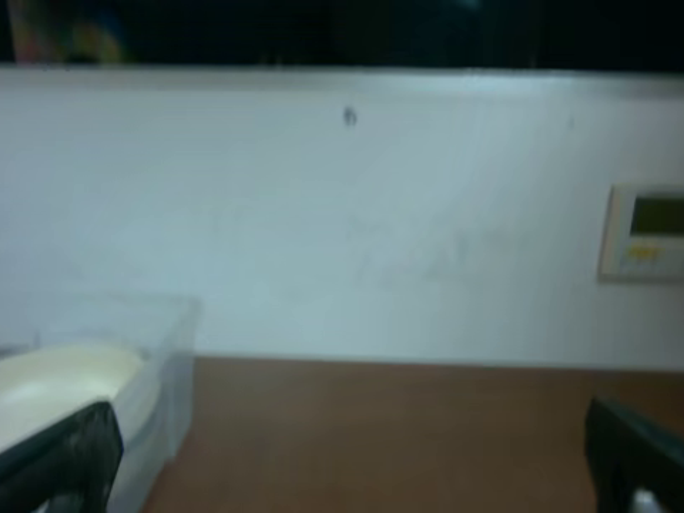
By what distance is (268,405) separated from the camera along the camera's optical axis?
1.787ft

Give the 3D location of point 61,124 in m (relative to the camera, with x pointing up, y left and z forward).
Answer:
(0.172, 0.366, 0.599)

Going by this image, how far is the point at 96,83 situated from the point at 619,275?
72.4 cm

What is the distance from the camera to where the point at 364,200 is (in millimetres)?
606

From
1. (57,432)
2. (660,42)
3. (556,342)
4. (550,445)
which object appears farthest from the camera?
(556,342)

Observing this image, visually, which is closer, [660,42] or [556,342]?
[660,42]

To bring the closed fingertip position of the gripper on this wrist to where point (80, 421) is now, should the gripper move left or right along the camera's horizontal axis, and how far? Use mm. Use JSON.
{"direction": "left", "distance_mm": 47}

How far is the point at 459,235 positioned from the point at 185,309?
1.163 ft

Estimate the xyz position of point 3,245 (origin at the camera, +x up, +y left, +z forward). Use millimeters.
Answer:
(15, 475, 644)

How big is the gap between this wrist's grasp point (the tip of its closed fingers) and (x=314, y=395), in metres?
0.493

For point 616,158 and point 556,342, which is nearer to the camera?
point 616,158

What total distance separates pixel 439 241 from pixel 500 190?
101 mm

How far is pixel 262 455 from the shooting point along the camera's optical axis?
45.7 cm

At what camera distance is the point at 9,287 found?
0.657 meters

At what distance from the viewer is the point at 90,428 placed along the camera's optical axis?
85mm

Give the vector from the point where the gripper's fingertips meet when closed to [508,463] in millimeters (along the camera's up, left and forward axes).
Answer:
(-169, -163, 357)

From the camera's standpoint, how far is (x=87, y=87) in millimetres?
585

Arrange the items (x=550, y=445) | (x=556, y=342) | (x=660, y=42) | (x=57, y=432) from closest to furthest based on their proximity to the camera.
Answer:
(x=57, y=432) → (x=550, y=445) → (x=660, y=42) → (x=556, y=342)

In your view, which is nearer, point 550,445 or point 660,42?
point 550,445

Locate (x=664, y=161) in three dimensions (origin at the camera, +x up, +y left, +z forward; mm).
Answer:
(118, -400, 568)

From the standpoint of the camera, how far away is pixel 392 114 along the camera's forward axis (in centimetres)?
57.3

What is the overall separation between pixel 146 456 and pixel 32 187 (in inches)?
17.02

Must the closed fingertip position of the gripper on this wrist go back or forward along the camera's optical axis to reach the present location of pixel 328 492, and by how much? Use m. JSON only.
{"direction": "forward", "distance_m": 0.317}

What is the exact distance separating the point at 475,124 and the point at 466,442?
37.0 cm

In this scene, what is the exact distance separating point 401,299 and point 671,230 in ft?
1.172

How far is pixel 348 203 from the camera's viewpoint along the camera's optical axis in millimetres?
609

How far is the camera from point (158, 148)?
603mm
